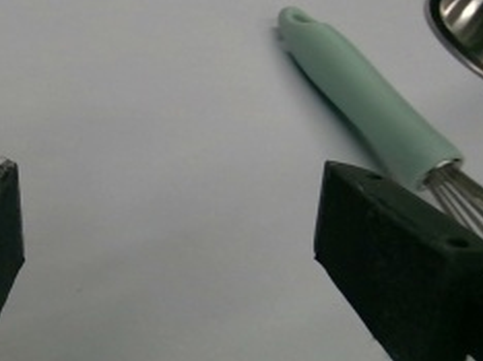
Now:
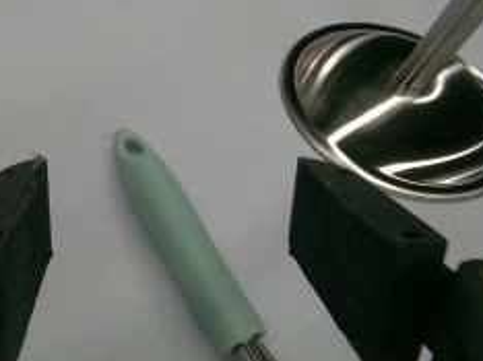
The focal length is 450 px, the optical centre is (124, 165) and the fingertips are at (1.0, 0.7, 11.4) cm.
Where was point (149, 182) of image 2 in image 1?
[325, 44]
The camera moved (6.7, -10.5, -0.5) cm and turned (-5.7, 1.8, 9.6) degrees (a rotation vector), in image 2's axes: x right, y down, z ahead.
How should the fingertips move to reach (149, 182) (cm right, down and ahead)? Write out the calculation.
Same point in image 1: (325, 44)
Lens distortion: small
Corrected for the turn = (325, 44) rotated by (5.7, -1.8, -9.6) degrees = (288, -35)
Disparity in y = -35 - 182 = -217 px
Pixels from centre = -35 - 165 = -200 px
Depth = (focal length × move down - pixels from centre × move ahead) / disparity = (450 × (-10.5) - (-200) × (-0.5)) / (-217) = (-4725 - 100) / (-217) = -4825 / (-217) = 22.2 cm
Right of the camera = (x - centre x) × depth / focal length = (149 - 124) × 22.2 / 450 = 1.2 cm
Down from the camera = (y - centre y) × depth / focal length = (182 - 165) × 22.2 / 450 = 0.8 cm
Offset = (right, down, depth) - fingertips = (1.2, 0.8, 22.2) - (1.0, 0.7, 11.4) = (0.2, 0.1, 10.8) cm
Would the fingertips close on that exact spot? no
